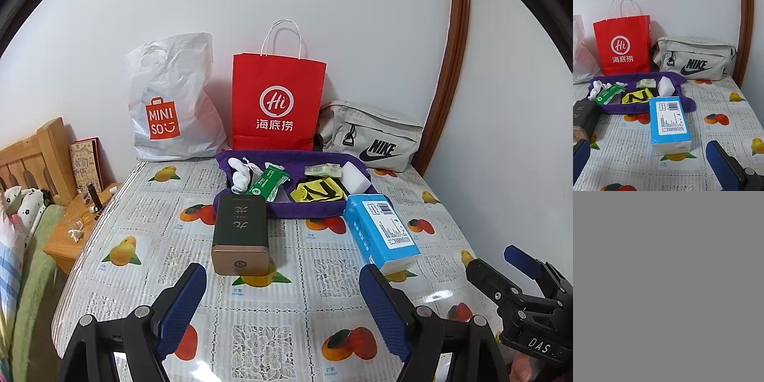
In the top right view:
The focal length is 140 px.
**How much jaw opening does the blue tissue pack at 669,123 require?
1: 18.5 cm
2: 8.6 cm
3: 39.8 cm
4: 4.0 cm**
2

